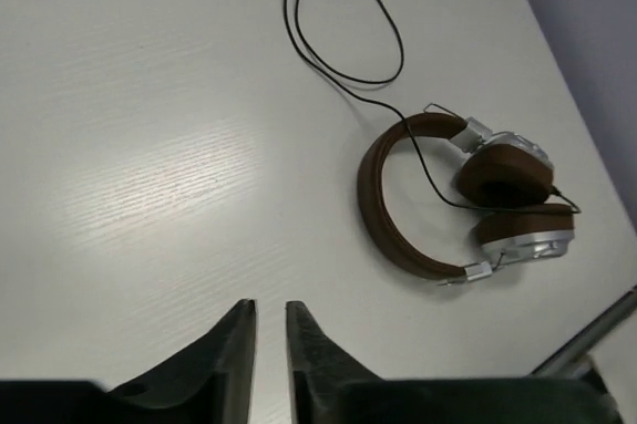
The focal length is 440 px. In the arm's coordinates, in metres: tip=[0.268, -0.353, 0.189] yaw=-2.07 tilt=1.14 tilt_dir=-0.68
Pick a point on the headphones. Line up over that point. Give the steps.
Headphones: pixel (505, 176)
Spot straight below the gripper: (189, 334)
Offset right in the picture ≈ 0.258 m
Offset up in the picture ≈ 0.136 m
Picture right, in the arm's axes = (cos(yaw), sin(yaw)) = (cos(-2.07), sin(-2.07)) = (-0.479, -0.878)
Picture up, in the arm's axes = (-sin(yaw), cos(yaw)) = (0.878, -0.479)
Move = offset right × picture right + offset up × picture up = 0.258 × (-0.479, -0.878) + 0.136 × (0.878, -0.479) = (-0.004, -0.292) m
Goal = tip + move = (0.268, -0.353) + (-0.004, -0.292) = (0.264, -0.645) m
Length of the move = √((-0.004)² + (-0.292)²) = 0.292 m
Lined up to begin with (within 0.02 m)? 0.292 ≥ 0.02, so no
